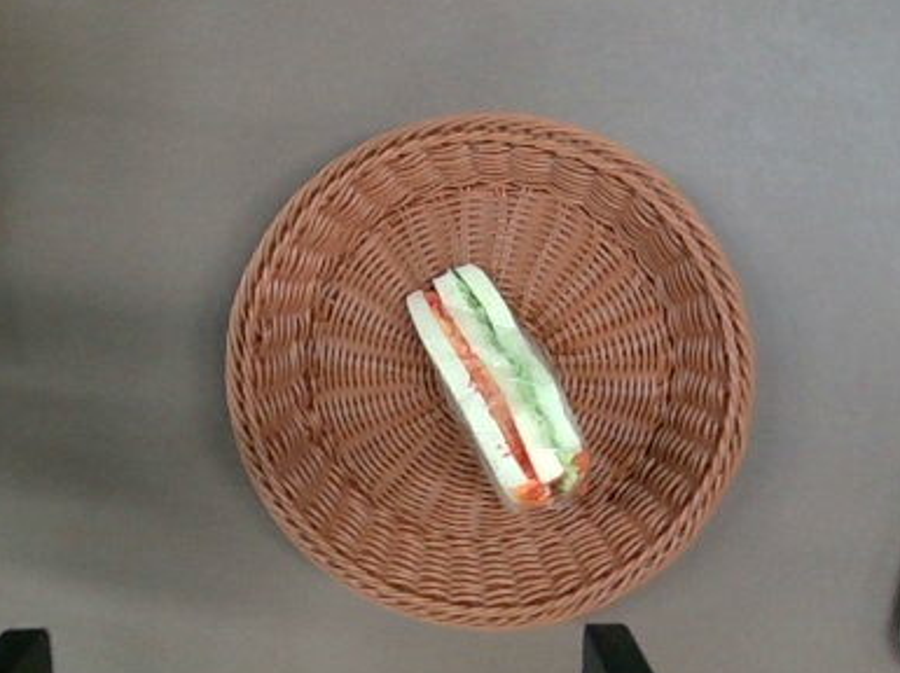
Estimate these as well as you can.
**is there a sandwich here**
yes

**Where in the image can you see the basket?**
333,470

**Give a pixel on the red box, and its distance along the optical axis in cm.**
I'd need a view that shows the red box, and this one doesn't.

